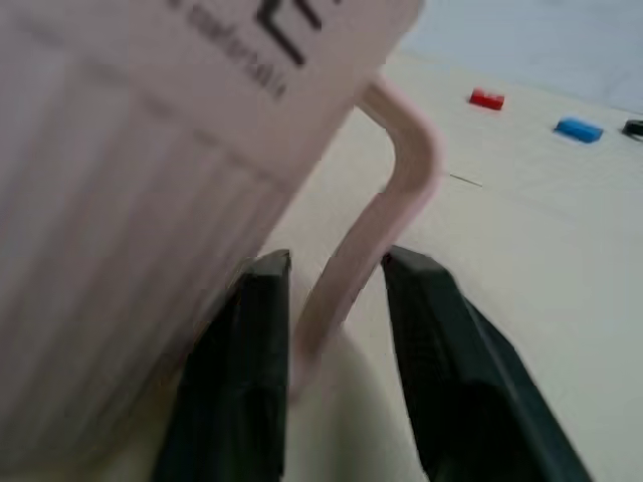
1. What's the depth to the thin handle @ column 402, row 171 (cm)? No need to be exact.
8 centimeters
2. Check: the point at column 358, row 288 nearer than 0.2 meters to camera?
Yes
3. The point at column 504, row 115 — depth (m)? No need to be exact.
0.39 meters
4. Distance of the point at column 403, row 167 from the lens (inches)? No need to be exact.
3 inches
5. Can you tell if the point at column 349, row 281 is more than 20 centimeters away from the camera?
No
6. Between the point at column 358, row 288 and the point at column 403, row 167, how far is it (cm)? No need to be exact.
3 centimeters
